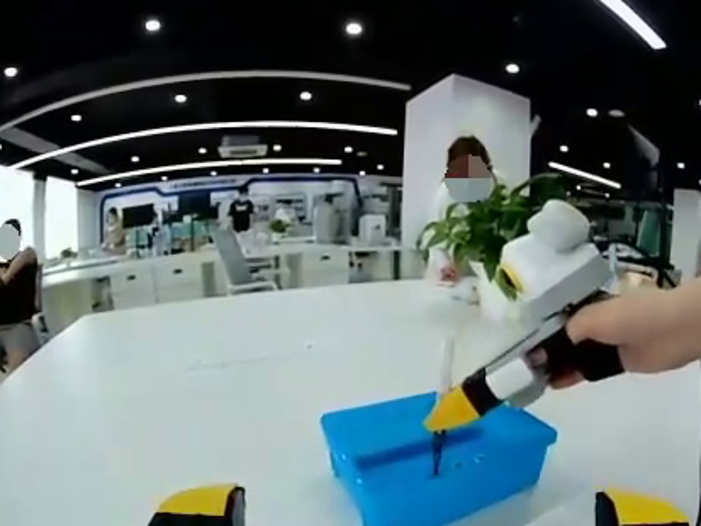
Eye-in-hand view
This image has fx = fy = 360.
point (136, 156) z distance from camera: 474 cm
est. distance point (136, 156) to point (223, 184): 164 cm
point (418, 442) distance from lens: 31 cm
